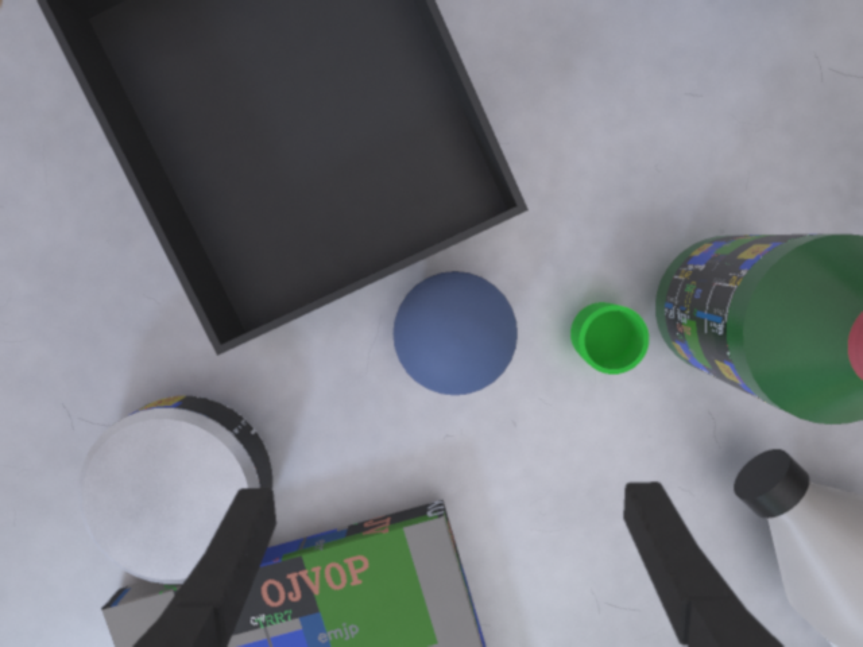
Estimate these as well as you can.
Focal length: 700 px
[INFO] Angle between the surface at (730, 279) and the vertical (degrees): 0
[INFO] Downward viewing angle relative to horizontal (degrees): 83
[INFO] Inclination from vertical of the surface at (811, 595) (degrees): 26
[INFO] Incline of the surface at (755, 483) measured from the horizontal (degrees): 90
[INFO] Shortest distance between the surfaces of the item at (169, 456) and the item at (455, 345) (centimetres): 8.3
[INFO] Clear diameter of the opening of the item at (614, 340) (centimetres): 2.8
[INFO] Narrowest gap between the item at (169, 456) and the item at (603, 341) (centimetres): 16.0
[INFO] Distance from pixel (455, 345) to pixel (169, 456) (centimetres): 14.2
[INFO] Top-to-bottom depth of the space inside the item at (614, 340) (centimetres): 2.0
